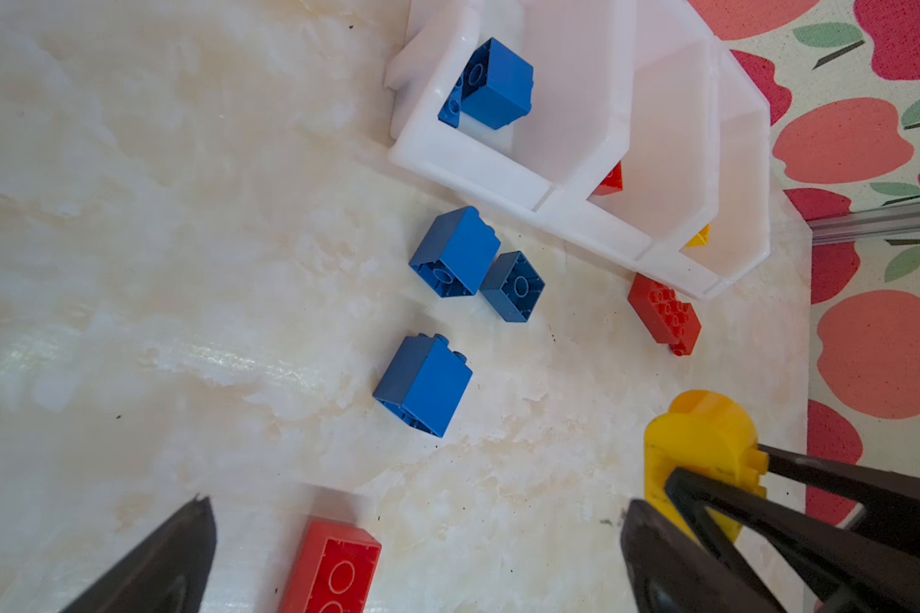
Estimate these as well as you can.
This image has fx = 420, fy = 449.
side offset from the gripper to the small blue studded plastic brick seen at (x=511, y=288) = Right by 2.4 in
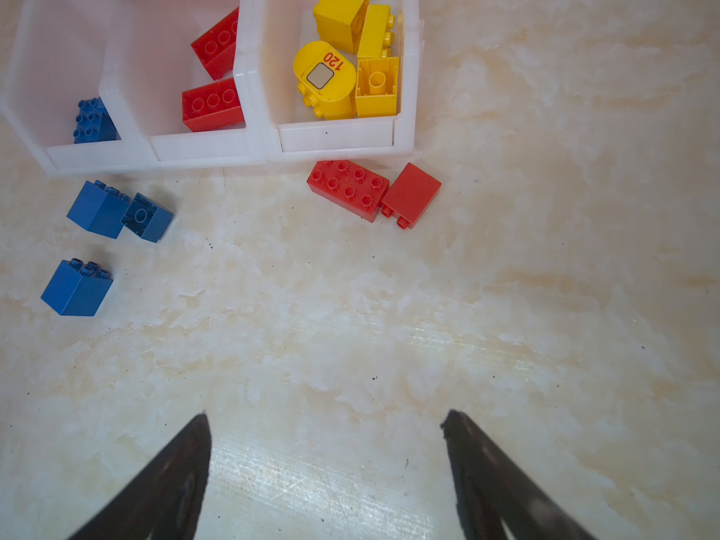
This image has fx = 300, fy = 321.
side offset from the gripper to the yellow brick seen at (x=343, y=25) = Right by 0.5 in
